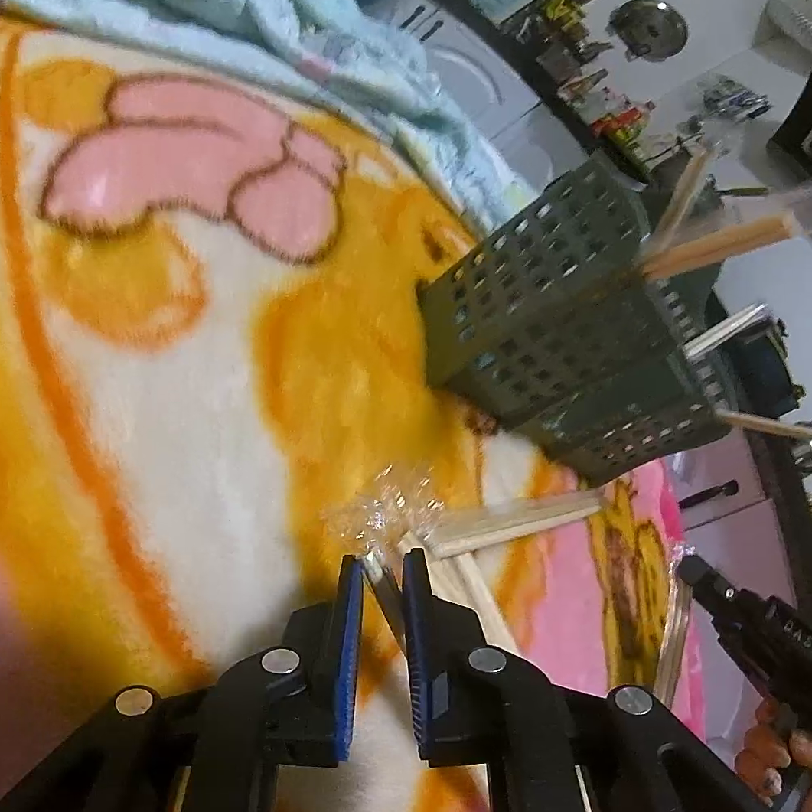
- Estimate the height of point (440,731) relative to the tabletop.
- 6.2 centimetres
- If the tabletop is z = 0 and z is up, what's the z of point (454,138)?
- 3.0 centimetres
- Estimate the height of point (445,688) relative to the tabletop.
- 5.9 centimetres
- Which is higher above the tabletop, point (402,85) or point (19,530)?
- Point (402,85)
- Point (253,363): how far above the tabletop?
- 0.0 centimetres
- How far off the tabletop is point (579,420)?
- 2.9 centimetres
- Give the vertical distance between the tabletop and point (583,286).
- 8.3 centimetres
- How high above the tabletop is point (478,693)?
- 6.3 centimetres
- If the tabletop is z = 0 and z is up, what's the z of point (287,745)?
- 4.7 centimetres
